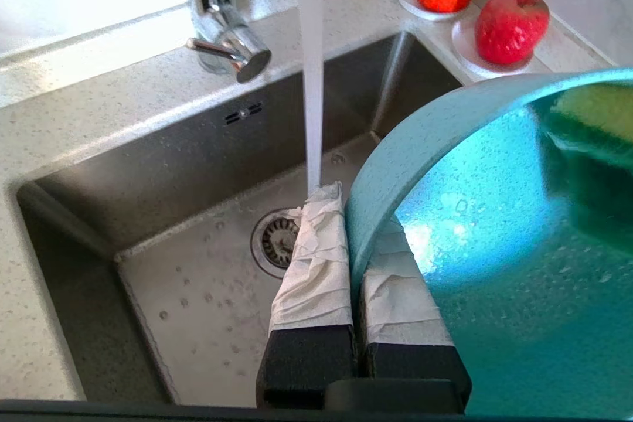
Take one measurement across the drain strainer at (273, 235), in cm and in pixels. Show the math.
Real span ≈ 10.3 cm
Edge pixels: (265, 271), (280, 209)
Span in pixels = √((280 - 265)² + (271 - 209)²) = 64 px
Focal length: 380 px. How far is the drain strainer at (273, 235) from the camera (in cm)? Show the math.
Depth = focal length × real span / span in pixels = 380 × 10.3 / 64 = 61.2 cm
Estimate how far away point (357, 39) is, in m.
0.48
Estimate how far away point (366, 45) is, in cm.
49.0
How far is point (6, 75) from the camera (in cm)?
38.3
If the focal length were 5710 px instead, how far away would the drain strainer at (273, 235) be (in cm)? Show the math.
Depth = focal length × real span / span in pixels = 5710 × 10.3 / 64 = 919.0 cm
